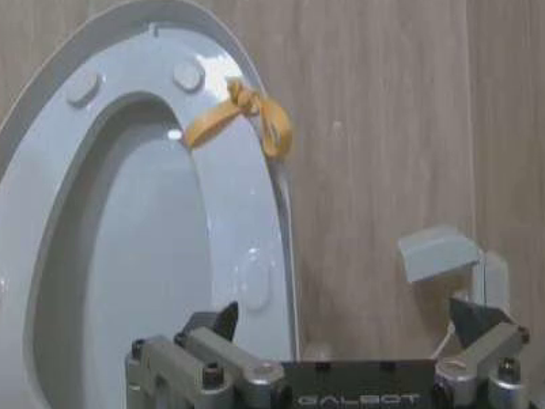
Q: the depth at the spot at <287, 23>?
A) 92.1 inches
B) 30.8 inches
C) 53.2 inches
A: B
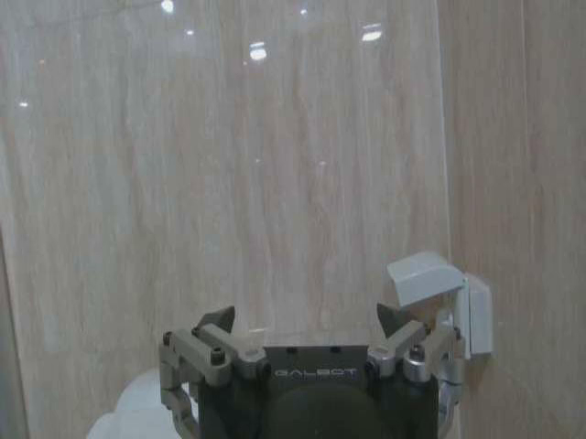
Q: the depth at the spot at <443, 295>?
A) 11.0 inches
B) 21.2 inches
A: B
